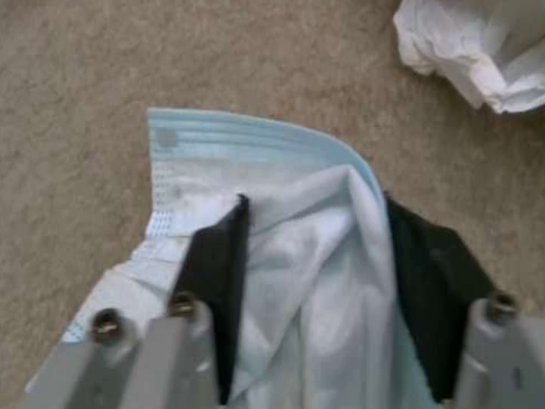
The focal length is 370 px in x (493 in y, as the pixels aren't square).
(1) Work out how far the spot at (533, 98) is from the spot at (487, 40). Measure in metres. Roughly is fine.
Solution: 0.02m
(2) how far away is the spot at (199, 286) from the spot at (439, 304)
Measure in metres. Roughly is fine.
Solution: 0.06m
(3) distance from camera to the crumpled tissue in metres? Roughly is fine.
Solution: 0.11m
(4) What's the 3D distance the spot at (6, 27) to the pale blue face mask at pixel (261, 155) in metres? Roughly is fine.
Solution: 0.14m
